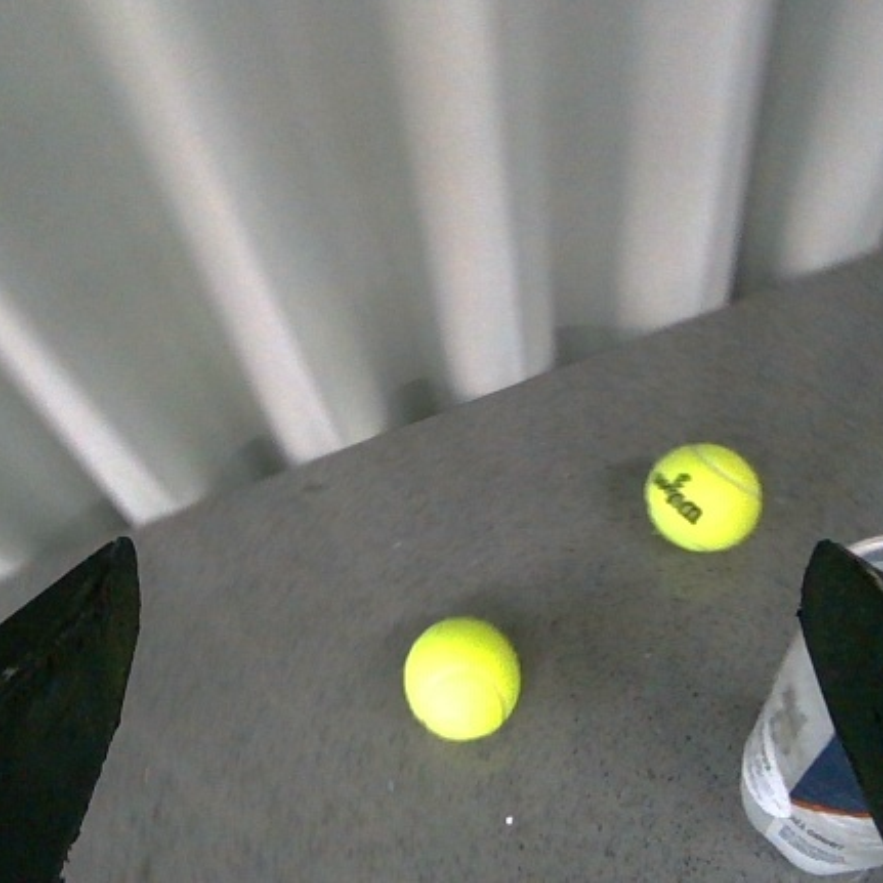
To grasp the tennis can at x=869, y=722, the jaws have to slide right.
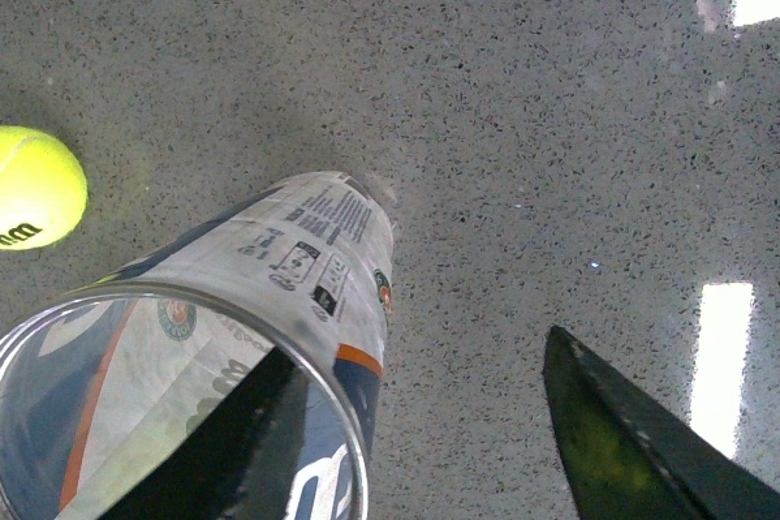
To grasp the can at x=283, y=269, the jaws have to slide left.
